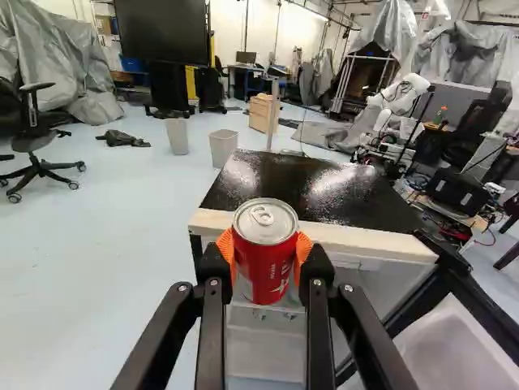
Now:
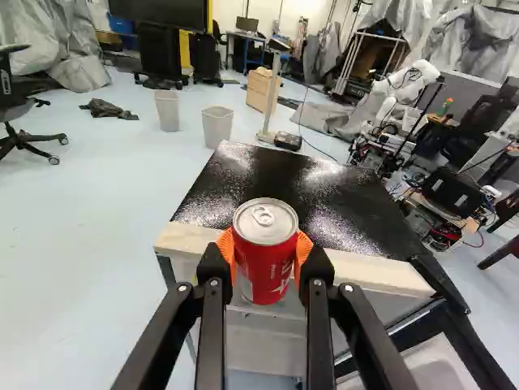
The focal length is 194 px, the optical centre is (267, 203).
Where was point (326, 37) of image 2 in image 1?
[319, 63]
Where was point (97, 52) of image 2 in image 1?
[111, 89]
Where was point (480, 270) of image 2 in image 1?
[497, 271]
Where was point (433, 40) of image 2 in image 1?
[421, 55]
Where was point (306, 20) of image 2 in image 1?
[299, 50]
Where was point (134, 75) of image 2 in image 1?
[145, 107]
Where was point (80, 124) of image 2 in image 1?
[97, 153]
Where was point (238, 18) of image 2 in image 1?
[238, 52]
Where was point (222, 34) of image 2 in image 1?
[224, 68]
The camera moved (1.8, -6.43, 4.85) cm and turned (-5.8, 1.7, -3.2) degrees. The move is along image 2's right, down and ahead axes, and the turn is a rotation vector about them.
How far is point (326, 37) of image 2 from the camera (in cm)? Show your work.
Same point in image 1: (319, 63)
Lens distortion: small
Corrected for the turn = (319, 63) rotated by (5.8, -1.7, 3.2) degrees = (326, 35)
Disparity in y = 35 - 37 = -2 px, too small to triangulate
Depth by eye ≈ 614.9 cm
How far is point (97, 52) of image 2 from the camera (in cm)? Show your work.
Same point in image 1: (111, 89)
Lens distortion: too large to triangulate
Depth by eye ≈ 304.5 cm
